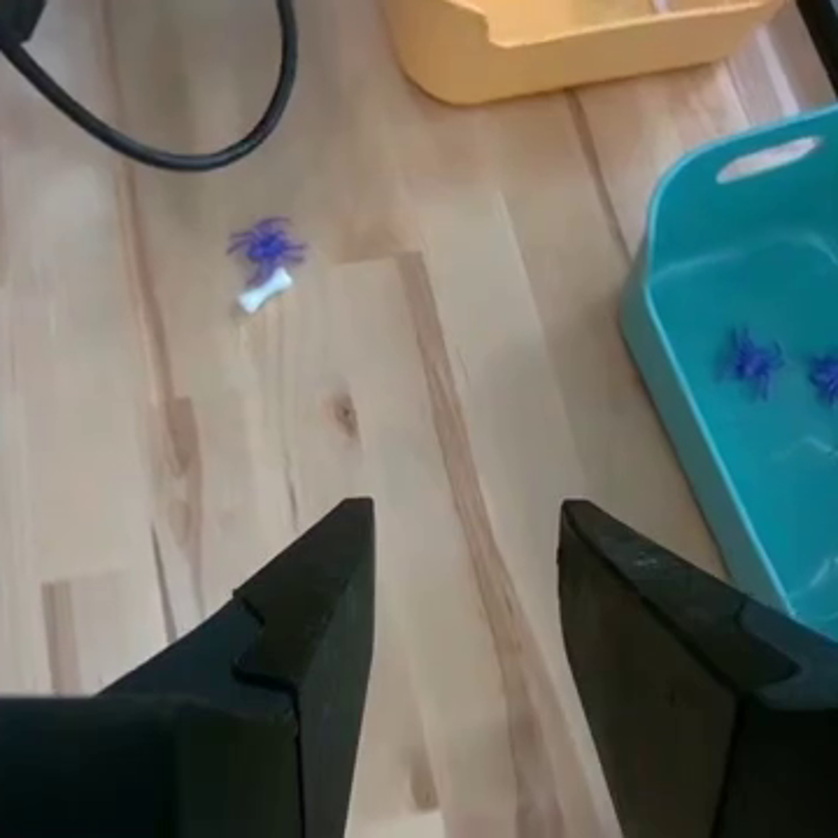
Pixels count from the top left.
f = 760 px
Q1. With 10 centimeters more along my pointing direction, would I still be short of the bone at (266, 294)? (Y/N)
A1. Y

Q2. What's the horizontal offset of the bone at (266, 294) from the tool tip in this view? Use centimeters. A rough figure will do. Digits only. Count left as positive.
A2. 7

